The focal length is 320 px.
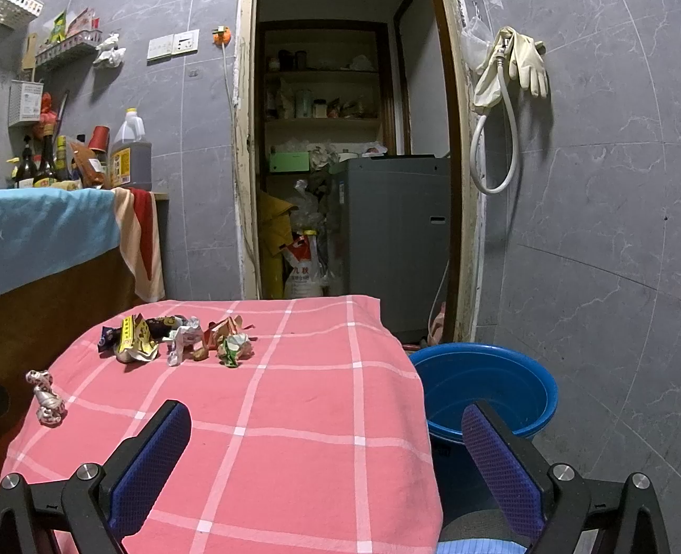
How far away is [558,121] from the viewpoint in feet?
2.15

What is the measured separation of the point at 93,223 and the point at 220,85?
0.58 metres

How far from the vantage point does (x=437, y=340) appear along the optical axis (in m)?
1.37

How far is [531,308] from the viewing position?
0.86m

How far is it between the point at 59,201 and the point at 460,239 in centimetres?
108.8

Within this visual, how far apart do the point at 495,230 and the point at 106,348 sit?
3.530ft

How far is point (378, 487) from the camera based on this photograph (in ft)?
0.67

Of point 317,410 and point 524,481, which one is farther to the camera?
point 317,410

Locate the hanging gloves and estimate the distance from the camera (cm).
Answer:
(519, 65), 62.7 cm

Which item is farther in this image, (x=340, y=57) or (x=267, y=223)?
(x=340, y=57)

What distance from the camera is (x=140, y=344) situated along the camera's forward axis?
0.36 m

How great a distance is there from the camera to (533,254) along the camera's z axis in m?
0.85

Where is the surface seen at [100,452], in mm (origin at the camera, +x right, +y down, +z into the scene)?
(-210, 148, 193)

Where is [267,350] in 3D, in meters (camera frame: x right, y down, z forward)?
(-0.092, 0.092, 0.395)

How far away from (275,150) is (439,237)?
49.62 inches

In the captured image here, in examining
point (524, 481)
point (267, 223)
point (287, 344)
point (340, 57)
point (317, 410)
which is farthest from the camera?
point (340, 57)

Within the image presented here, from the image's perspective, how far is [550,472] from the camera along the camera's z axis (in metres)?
0.06

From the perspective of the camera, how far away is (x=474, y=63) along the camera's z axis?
79.1 cm
